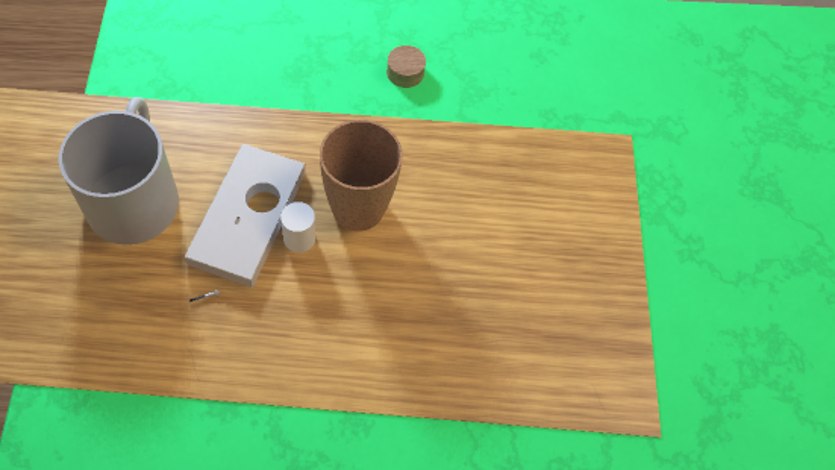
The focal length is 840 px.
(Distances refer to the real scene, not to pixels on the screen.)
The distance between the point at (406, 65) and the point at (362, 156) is 136mm.
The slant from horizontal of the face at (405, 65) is 1 degree.
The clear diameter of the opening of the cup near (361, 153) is 66mm.
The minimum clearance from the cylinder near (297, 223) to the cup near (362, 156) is 17mm.
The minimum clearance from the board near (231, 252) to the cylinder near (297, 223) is 6mm.
